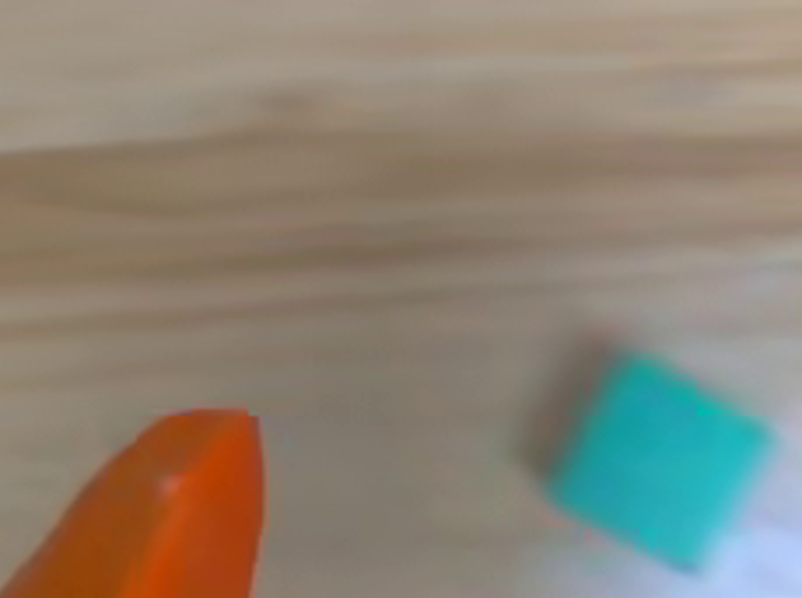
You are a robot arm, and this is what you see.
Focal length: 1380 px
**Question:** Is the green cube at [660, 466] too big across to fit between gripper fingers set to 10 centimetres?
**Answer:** no

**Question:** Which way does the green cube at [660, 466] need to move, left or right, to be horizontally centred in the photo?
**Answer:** left

